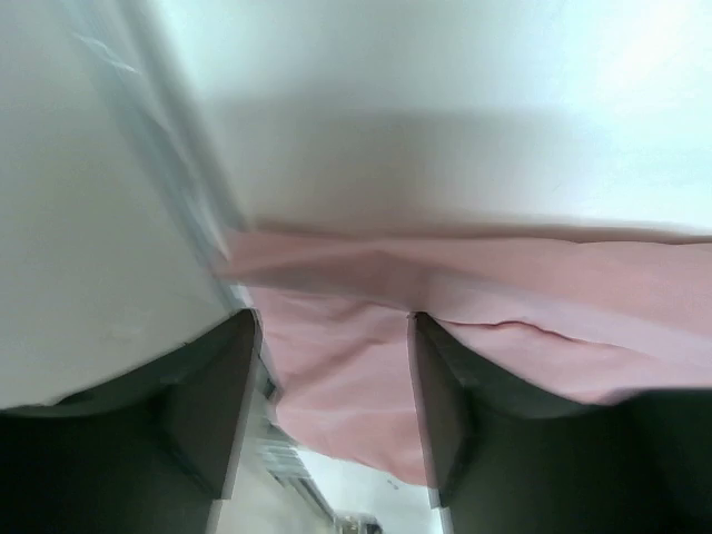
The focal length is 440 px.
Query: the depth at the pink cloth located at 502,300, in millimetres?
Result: 146 mm
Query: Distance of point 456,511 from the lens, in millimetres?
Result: 84 mm
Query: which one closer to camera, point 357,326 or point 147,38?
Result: Point 147,38
